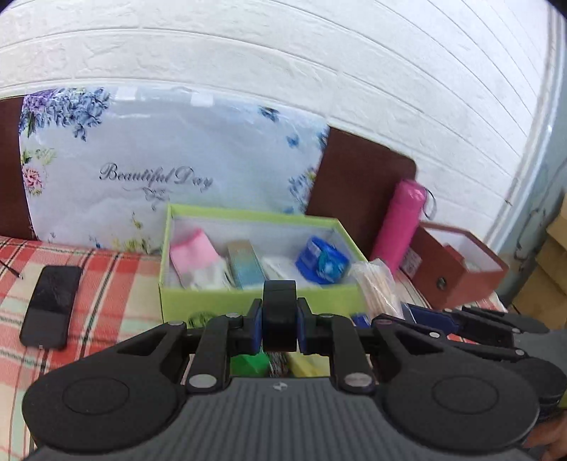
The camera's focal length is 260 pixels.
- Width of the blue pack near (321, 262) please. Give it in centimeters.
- 8 cm or so.
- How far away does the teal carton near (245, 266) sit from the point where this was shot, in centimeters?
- It's 37 cm away.
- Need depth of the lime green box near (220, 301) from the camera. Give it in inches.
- It's roughly 10 in from the lens.
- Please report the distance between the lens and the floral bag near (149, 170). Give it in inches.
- The depth is 13 in.
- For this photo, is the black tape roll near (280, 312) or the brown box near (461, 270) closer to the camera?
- That's the black tape roll.
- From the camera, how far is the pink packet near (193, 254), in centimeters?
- 38 cm.
